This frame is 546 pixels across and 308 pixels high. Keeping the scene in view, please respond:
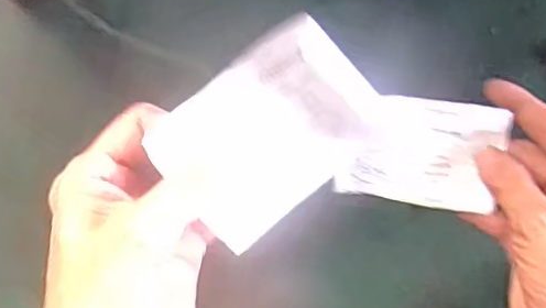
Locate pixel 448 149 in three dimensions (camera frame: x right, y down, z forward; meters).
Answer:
(0.090, -0.002, 0.325)

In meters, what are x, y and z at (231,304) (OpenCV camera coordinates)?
(-0.029, 0.108, 0.451)

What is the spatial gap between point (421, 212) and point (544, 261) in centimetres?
16.1

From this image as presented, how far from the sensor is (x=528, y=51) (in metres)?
0.42

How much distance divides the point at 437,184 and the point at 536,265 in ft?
0.24

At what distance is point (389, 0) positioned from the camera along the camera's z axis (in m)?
0.45

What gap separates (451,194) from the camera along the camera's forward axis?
32.7 cm

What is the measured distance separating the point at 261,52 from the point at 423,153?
12.4cm

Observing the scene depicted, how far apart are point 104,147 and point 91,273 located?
0.05 meters

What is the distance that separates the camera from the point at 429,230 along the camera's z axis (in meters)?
0.42

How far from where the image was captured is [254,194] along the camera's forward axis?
0.26m

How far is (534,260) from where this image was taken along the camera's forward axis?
271 mm

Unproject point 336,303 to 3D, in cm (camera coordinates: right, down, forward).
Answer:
(4.5, 10.6, 44.5)

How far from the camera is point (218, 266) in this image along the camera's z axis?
1.483ft

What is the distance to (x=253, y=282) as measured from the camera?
0.45m

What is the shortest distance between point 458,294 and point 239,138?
0.765 ft

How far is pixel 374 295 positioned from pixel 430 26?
189 mm

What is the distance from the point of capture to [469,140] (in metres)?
0.32
